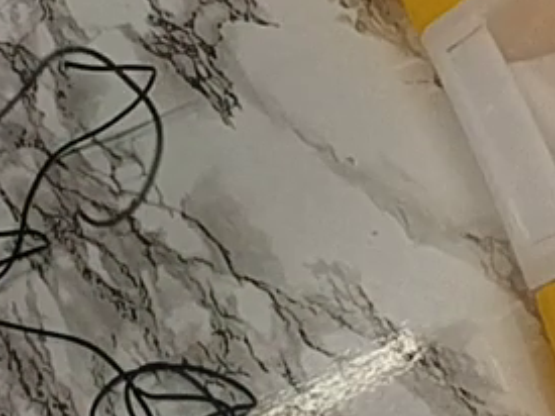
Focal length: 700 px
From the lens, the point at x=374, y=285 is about 28.1 centimeters away.
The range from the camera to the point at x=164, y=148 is 29.5 centimeters.
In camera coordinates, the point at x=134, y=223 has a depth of 28.2 centimeters.
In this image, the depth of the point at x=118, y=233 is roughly 28.0 centimeters.
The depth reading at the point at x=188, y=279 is 27.5 centimeters.
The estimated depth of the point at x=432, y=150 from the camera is 30.6 centimeters.
